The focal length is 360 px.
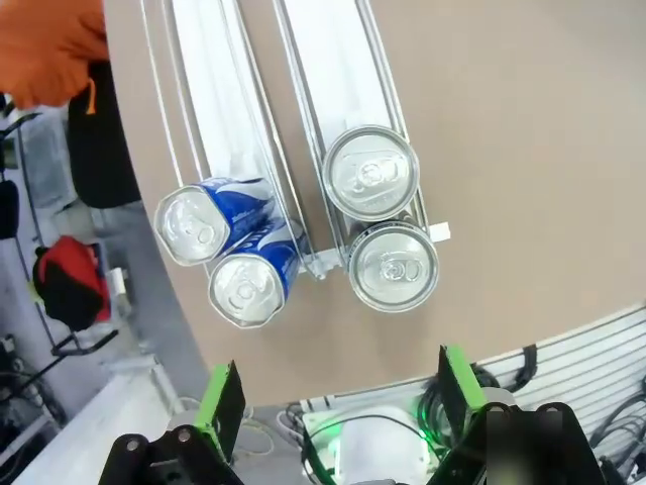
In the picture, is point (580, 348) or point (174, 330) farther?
point (174, 330)

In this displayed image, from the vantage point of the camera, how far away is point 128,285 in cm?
145.5

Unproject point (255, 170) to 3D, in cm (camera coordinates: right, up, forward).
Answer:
(-7.3, 8.9, 34.5)

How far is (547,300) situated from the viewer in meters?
0.364

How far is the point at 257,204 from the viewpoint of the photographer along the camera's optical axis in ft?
0.944

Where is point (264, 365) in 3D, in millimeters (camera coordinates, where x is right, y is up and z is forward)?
(-77, -122, 411)

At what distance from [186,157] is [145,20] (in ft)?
0.572

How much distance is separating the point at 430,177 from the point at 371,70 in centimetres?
11.8

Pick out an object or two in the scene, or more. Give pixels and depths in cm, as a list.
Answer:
- dispenser (332, 62): 31.1 cm

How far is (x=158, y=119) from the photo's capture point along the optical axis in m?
0.342

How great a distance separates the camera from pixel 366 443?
20.65 inches

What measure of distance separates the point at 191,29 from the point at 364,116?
20.7 centimetres

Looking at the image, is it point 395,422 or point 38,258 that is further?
point 38,258

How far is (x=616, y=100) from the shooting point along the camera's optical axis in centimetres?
29.4

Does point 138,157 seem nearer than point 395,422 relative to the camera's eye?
Yes

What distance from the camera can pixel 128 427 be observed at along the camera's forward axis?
1.295 meters

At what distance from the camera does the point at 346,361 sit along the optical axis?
40.2 centimetres

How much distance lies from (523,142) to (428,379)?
386 millimetres
